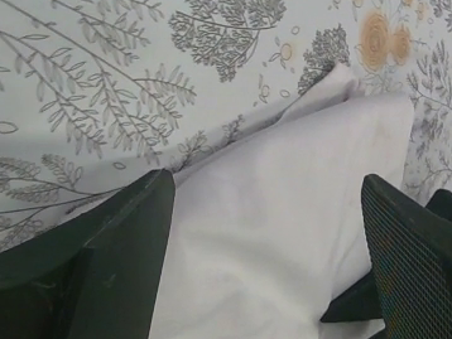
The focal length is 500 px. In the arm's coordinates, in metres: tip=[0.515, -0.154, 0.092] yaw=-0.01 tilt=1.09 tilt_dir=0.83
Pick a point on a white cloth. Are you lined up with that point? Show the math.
White cloth: pixel (268, 240)
Where the gripper would land if it went straight down: (119, 149)
Offset right in the image: about 0.065 m
Offset up in the image: about -0.052 m
Image right, in the arm's axes = (cos(yaw), sin(yaw)) = (cos(-0.01), sin(-0.01)) = (1.000, -0.010)
Image up, in the arm's axes = (-sin(yaw), cos(yaw)) = (0.010, 1.000)
Move = offset right * image right + offset up * image up = 0.065 * (1.000, -0.010) + (-0.052) * (0.010, 1.000) = (0.064, -0.053) m
New position = tip + move = (0.515, -0.154) + (0.064, -0.053) = (0.579, -0.207) m
Distance to move = sqrt(0.064^2 + (-0.053)^2) = 0.083 m
Lined up (within 0.02 m)? 0.083 >= 0.02, so no
